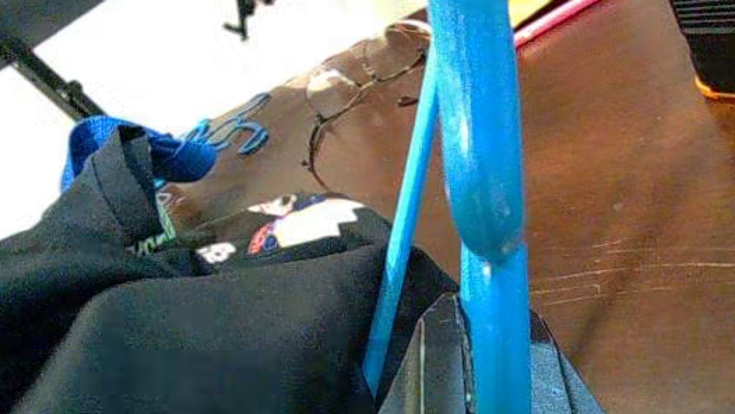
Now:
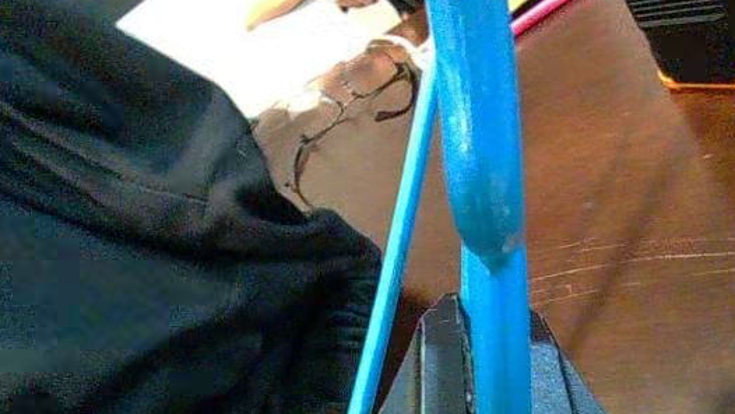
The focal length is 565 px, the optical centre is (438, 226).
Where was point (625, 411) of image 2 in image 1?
[651, 413]
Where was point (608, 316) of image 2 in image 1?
[636, 319]
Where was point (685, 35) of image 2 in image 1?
[729, 45]
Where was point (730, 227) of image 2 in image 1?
out of view
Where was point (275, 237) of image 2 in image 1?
moved
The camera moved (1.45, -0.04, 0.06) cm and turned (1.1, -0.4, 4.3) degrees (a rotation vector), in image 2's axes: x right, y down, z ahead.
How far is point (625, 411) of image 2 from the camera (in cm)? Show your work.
In image 1: (651, 413)
Lens distortion: small
Corrected for the turn = (651, 413) rotated by (-1.1, 0.4, -4.3) degrees = (671, 409)
Disparity in x = 671 - 625 = 46 px
Pixels from centre = 671 - 438 = 233 px
Depth = (focal length · move right - pixels from centre · move ahead) / disparity = (565 · 1.45 - 233 · 0.06) / 46 = (819.25 - 13.98) / 46 = 805.27 / 46 = 17.5 cm
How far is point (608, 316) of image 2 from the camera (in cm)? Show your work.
In image 1: (636, 319)
Lens distortion: small
Corrected for the turn = (636, 319) rotated by (-1.1, 0.4, -4.3) degrees = (648, 315)
Disparity in x = 648 - 608 = 40 px
Pixels from centre = 648 - 438 = 210 px
Depth = (focal length · move right - pixels from centre · move ahead) / disparity = (565 · 1.45 - 210 · 0.06) / 40 = (819.25 - 12.6) / 40 = 806.65 / 40 = 20.2 cm
